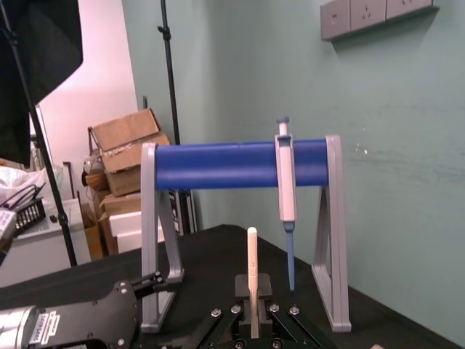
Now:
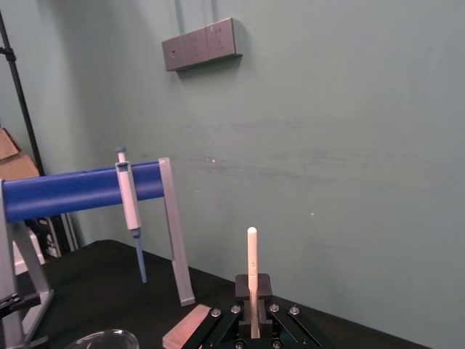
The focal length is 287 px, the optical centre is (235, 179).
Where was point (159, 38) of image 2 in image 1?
[317, 3]
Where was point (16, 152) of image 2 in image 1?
[157, 130]
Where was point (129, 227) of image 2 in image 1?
[283, 217]
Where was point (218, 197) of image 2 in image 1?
[365, 197]
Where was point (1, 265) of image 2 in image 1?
[146, 235]
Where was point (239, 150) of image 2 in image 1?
[408, 141]
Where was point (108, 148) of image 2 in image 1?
[239, 131]
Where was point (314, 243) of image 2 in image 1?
out of view
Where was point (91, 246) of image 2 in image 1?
[220, 228]
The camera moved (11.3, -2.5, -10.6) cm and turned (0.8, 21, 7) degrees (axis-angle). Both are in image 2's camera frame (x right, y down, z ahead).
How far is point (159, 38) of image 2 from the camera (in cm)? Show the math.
Match in image 1: (317, 3)
Lens distortion: small
With the camera's turn undone = (317, 3) rotated by (-0.8, -21, -7) degrees = (189, 10)
Shift in x = 189 − 159 = 30 px
Pixels from centre = 189 − 235 = -46 px
Depth = (focal length × move right − pixels from centre × move ahead) / shift = (287 × 11.3 − (-46) × (-10.6)) / 30 = (3243.1 − 487.6) / 30 = 2755.5 / 30 = 91.8 cm
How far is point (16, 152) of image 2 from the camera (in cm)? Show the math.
Match in image 1: (157, 130)
Lens distortion: small
With the camera's turn undone = (157, 130) rotated by (-0.8, -21, -7) degrees = (19, 144)
Shift in y = 144 − 152 = -8 px, too small to triangulate
Estimated depth ≈ 155.5 cm
